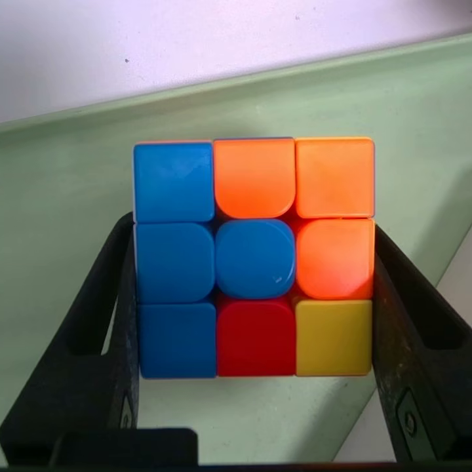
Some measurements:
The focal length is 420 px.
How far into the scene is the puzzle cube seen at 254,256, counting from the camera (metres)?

Estimated at 0.113 m.

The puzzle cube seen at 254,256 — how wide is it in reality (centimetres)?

It's about 6.4 cm across.

